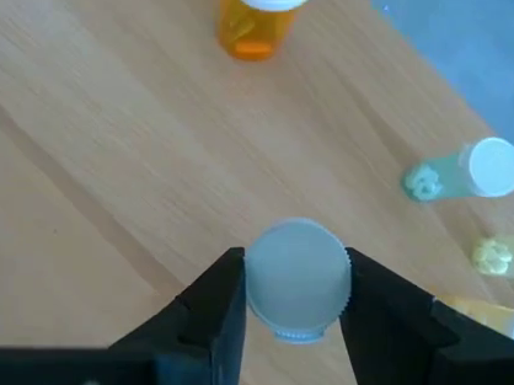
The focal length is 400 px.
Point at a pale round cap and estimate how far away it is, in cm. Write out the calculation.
Pixel: (296, 262)
Opposite edges: (259, 318), (338, 239)
Span in the image = sqrt((338 - 259)**2 + (318 - 239)**2) = 112 px
Actual span ~ 2.7 cm
Distance = focal length * actual span / span in the image = 400 * 2.7 / 112 = 9.6 cm
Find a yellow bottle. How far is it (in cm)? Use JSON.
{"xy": [258, 3], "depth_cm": 16.0}
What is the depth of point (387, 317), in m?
0.07
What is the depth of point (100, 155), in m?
0.21
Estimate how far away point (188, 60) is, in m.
0.22
